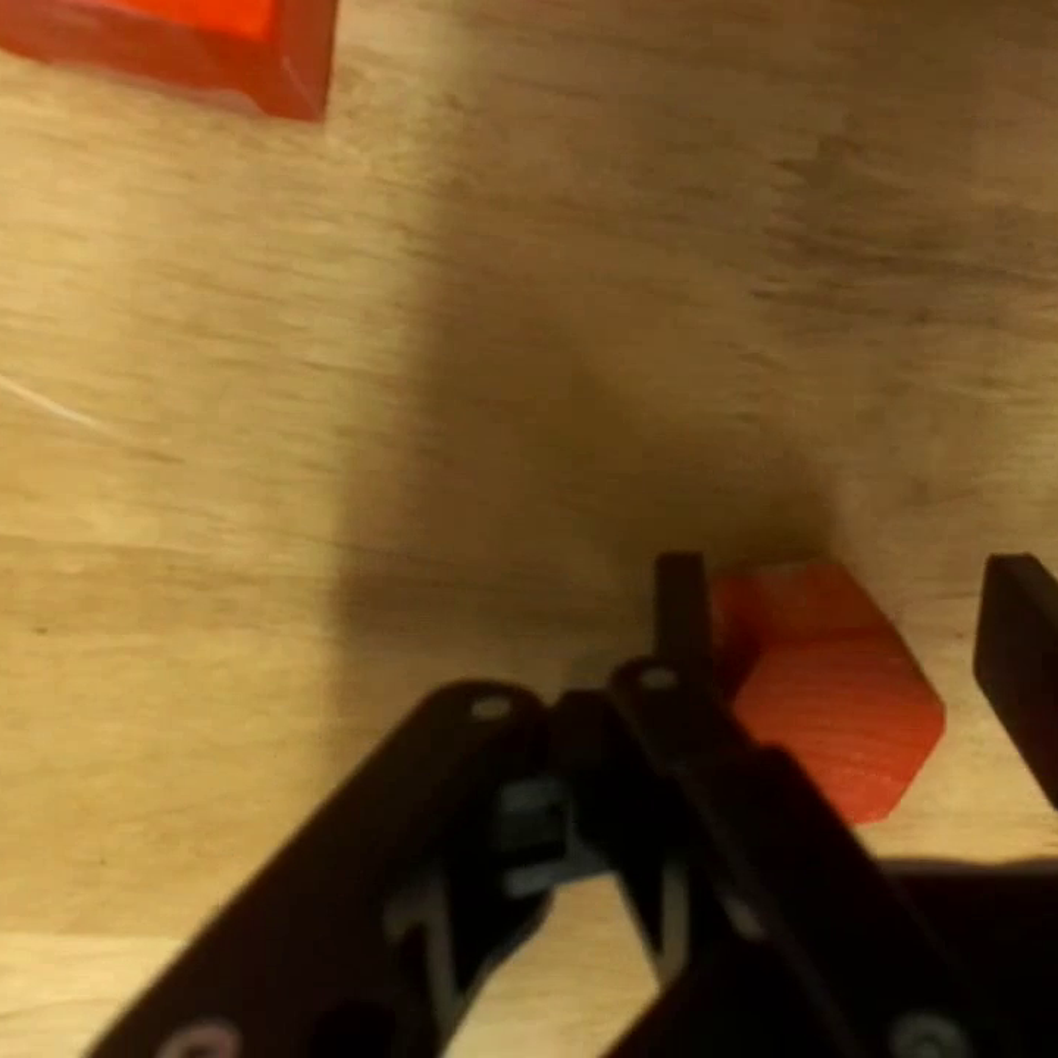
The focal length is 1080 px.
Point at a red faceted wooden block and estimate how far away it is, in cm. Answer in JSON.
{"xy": [838, 710], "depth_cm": 15.5}
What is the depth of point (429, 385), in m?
0.16
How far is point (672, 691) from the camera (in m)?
0.12
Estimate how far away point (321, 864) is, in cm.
9.2
